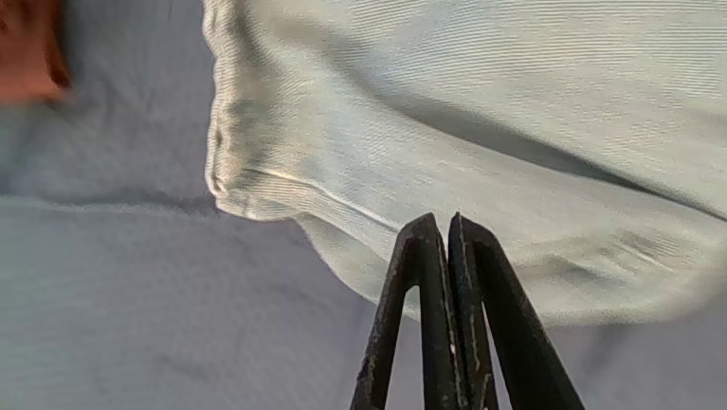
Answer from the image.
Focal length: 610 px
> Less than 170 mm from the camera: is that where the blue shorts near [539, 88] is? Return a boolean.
False
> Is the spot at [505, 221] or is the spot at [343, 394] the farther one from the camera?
The spot at [343, 394].
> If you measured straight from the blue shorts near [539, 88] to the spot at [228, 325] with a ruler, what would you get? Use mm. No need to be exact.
Approximately 219 mm.
